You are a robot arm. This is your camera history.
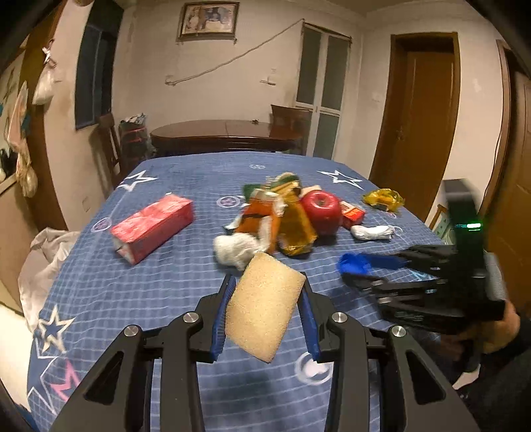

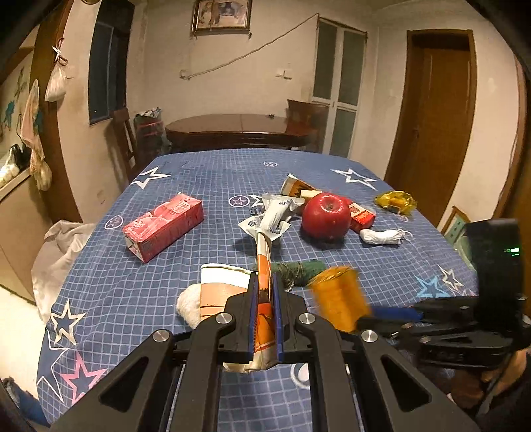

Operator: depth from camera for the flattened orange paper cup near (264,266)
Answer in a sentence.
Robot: The camera sees the flattened orange paper cup near (264,266) at a depth of 11.9 centimetres.
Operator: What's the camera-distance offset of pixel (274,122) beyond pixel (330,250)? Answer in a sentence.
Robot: The additional distance from the camera to pixel (274,122), beyond pixel (330,250), is 111.4 centimetres.
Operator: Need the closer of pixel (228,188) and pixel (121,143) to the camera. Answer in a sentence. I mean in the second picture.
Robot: Pixel (228,188) and pixel (121,143) differ in depth, and the closer of them is pixel (228,188).
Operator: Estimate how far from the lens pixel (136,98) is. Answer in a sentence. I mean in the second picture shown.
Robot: The z-distance from the camera to pixel (136,98) is 154.4 centimetres.
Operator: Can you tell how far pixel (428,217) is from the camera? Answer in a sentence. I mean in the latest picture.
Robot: The range from the camera to pixel (428,217) is 149.9 centimetres.
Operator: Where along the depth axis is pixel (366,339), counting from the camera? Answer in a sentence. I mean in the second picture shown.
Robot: The depth of pixel (366,339) is 6.1 centimetres.
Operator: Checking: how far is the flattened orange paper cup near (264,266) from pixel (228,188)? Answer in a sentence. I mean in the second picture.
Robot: Measured point to point, the flattened orange paper cup near (264,266) and pixel (228,188) are 35.5 centimetres apart.
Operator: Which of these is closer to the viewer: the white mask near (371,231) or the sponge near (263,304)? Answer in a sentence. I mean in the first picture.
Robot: For the white mask near (371,231) versus the sponge near (263,304), closer to the camera is the sponge.
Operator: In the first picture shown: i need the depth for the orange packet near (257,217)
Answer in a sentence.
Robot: The orange packet near (257,217) sits 26.0 centimetres from the camera.
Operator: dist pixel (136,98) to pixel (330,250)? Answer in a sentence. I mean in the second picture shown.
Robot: The direct distance between pixel (136,98) and pixel (330,250) works out to 239.7 centimetres.
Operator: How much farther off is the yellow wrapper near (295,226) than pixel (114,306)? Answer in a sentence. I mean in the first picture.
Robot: How much farther the yellow wrapper near (295,226) is than pixel (114,306) from the camera: 10.5 centimetres.
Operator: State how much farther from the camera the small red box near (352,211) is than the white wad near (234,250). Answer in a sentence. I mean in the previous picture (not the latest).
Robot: The additional distance from the camera to the small red box near (352,211), beyond the white wad near (234,250), is 14.3 centimetres.
